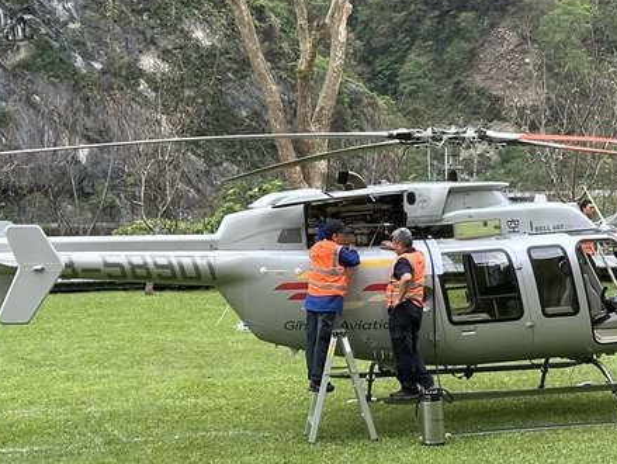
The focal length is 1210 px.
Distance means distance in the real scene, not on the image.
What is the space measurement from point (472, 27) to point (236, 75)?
11481 millimetres

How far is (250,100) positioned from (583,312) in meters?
30.9

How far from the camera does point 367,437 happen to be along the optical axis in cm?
890

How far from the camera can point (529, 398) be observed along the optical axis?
33.8 ft

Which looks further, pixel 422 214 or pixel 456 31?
pixel 456 31

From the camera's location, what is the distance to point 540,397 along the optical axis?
405 inches

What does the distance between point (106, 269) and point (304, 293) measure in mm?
1474

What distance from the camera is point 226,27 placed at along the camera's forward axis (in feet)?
131

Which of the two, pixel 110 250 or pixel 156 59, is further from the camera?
pixel 156 59

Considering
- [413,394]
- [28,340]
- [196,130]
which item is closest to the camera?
[413,394]

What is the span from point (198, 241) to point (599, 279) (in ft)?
10.0

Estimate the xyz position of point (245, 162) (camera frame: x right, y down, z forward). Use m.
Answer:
(-1.95, -2.15, 37.29)

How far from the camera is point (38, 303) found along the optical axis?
8.33 metres

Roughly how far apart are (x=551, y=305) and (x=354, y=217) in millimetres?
1616

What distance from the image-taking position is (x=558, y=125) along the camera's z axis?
31.6 m

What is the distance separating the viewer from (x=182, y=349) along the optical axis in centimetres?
1401

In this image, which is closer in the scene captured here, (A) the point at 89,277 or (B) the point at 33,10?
(A) the point at 89,277

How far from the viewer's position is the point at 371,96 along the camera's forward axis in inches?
1700

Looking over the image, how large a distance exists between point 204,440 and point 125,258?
147 centimetres

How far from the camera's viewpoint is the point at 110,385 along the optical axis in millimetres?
11655

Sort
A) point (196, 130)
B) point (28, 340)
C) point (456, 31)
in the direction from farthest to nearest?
point (456, 31), point (196, 130), point (28, 340)

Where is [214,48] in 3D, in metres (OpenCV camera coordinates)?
(-3.07, -5.97, 39.30)

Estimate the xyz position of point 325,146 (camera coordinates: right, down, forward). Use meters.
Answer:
(0.32, -1.60, 22.65)
